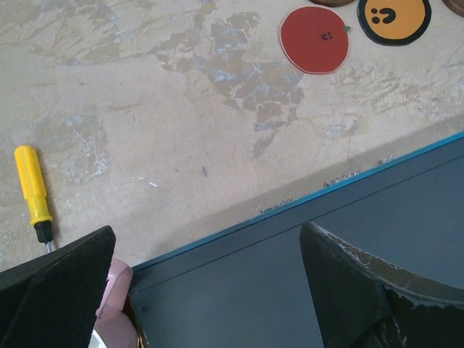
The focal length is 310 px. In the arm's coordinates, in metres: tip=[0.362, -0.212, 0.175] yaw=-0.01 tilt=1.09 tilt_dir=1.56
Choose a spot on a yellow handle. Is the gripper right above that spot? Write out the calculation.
Yellow handle: pixel (25, 156)
Going straight down, the gripper lands at: (215, 242)
Error right in the picture ~ -0.188 m
Error up in the picture ~ 0.081 m
Picture right, in the arm's axes = (cos(yaw), sin(yaw)) = (cos(-0.01), sin(-0.01)) = (1.000, -0.010)
Picture up, in the arm's axes = (-sin(yaw), cos(yaw)) = (0.010, 1.000)
Move = error right * picture right + error up * picture up = -0.188 * (1.000, -0.010) + 0.081 * (0.010, 1.000) = (-0.187, 0.083) m
New position = tip + move = (0.362, -0.212) + (-0.187, 0.083) = (0.175, -0.129) m
Length of the move = sqrt((-0.187)**2 + 0.083**2) = 0.205 m
Lined up (within 0.02 m)? 0.205 >= 0.02, so no
